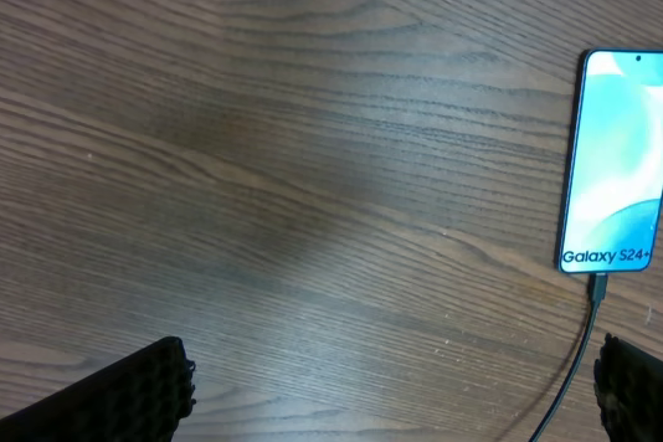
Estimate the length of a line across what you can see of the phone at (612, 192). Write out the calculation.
Actual size ≈ 15.7 cm
Edge pixels: (599, 273), (637, 51)
Size in the image = √((637 − 599)² + (273 − 51)²) = 225 px
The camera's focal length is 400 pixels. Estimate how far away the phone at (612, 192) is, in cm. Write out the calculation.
Depth = focal length × actual size ÷ size in the image = 400 × 15.7 ÷ 225 = 27.9 cm
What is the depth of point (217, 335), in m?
0.29
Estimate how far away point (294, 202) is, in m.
0.27
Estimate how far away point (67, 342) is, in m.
0.27
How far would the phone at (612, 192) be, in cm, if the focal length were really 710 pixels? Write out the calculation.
Depth = focal length × actual size ÷ size in the image = 710 × 15.7 ÷ 225 = 49.5 cm
